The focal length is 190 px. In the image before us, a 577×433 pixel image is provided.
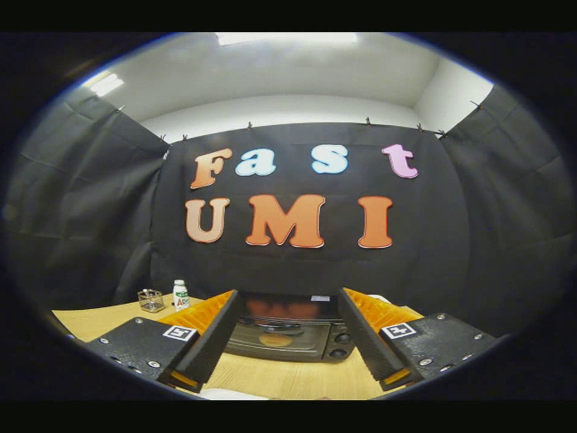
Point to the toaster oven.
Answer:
(285,334)

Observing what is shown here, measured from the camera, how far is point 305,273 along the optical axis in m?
0.87

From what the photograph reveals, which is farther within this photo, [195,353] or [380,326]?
[380,326]

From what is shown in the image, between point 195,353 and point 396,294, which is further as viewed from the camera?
point 396,294

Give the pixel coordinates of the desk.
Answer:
[285, 376]

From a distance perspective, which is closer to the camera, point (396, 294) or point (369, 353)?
point (369, 353)

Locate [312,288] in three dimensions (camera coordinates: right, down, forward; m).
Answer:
(0.114, 0.390, 0.847)

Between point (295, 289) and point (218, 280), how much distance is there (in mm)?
404

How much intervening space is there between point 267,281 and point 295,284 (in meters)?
0.14

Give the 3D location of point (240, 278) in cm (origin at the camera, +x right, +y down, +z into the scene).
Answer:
(-24.3, 35.3, 90.5)

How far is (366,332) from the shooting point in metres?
0.08

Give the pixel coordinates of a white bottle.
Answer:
(181,294)

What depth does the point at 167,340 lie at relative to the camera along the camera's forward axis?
2.33 inches

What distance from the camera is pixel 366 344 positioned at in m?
0.08

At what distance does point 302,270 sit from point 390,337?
0.84 metres

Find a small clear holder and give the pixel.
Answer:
(150, 300)

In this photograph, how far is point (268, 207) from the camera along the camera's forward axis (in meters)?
0.98

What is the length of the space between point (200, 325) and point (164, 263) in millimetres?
1181

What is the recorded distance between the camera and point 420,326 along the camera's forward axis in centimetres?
6.6

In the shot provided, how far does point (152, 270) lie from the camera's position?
981mm

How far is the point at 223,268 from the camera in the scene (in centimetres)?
92.7
